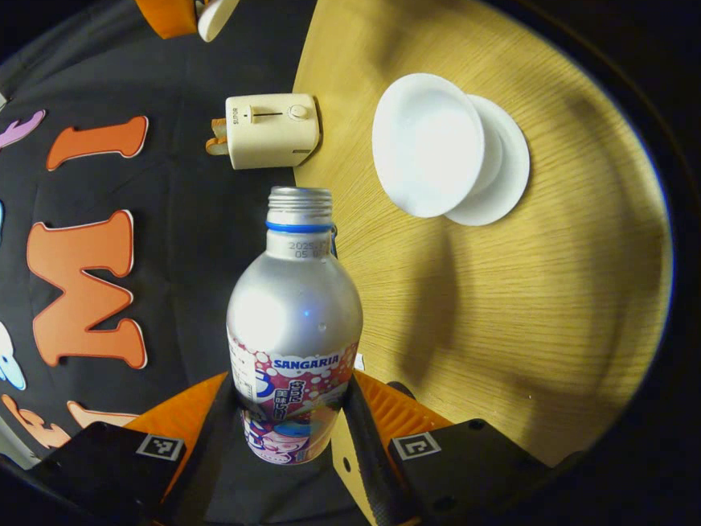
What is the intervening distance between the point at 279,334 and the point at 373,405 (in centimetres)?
6.1

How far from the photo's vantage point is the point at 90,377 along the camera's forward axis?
0.29 metres

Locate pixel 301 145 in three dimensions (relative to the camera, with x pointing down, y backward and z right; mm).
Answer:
(-240, -414, -77)

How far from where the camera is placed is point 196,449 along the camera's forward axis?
5.3cm

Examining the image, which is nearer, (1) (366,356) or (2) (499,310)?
(2) (499,310)

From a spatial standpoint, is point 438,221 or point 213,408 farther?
point 438,221

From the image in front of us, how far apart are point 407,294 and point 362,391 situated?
0.17 m

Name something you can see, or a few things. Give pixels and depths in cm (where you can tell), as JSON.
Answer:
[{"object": "cream plastic toaster", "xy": [272, 131], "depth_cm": 36.6}, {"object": "wooden table", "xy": [497, 297], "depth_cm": 16.7}, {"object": "water bottle", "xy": [293, 329]}, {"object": "round white saucer", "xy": [509, 177]}, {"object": "white teacup", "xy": [428, 143]}]

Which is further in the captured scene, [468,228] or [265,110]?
[265,110]

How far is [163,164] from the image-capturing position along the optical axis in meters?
0.43

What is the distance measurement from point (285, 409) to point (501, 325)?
15.6 cm

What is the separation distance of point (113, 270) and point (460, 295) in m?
0.59

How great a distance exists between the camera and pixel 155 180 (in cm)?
41.5

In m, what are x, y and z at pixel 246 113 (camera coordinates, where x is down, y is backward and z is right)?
(-0.282, -0.330, -0.151)

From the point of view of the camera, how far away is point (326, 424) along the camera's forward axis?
0.368 ft

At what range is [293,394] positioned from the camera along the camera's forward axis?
0.09 meters

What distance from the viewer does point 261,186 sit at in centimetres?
55.1

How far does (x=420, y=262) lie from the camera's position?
24.7 centimetres
